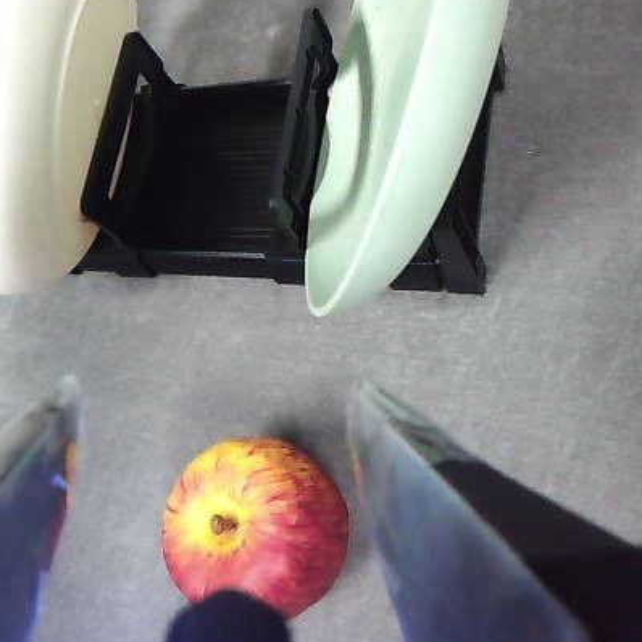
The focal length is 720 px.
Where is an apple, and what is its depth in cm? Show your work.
Pixel: (254, 518)
Opposite edges: (166, 508), (347, 540)
Apparent size = √((347 − 166)² + (540 − 508)²) = 184 px
Real size ≈ 7.3 cm
Depth = focal length × real size / apparent size = 720 × 7.3 / 184 = 28.6 cm
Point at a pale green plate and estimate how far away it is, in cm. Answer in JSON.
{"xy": [433, 2], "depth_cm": 18.6}
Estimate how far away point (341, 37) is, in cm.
41.4
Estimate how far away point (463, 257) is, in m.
0.292
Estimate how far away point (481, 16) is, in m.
0.191
